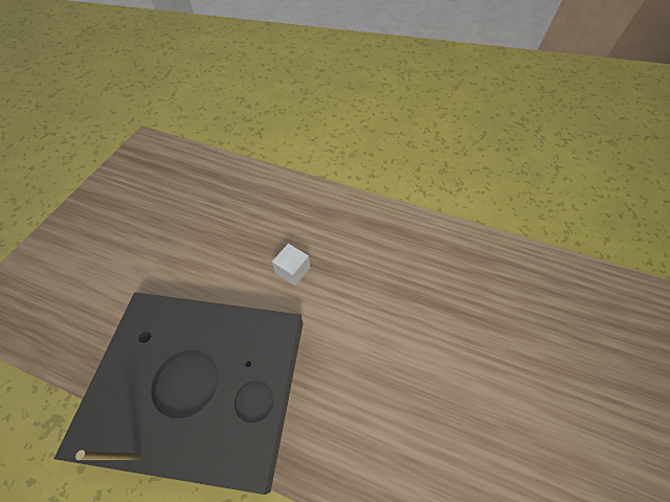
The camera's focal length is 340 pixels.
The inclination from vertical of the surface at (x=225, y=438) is 90°.
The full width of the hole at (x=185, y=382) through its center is 1.9 inches.
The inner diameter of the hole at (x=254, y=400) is 1.1 inches.
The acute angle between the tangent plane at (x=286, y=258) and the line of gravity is 90°.
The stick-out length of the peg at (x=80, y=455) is 2.5 inches.
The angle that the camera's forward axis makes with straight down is 31°.
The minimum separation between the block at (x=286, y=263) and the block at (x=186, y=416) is 1.4 inches.
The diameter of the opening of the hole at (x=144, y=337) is 0.4 inches.
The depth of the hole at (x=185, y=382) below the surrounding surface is 0.3 inches.
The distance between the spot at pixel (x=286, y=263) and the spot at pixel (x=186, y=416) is 5.5 inches.
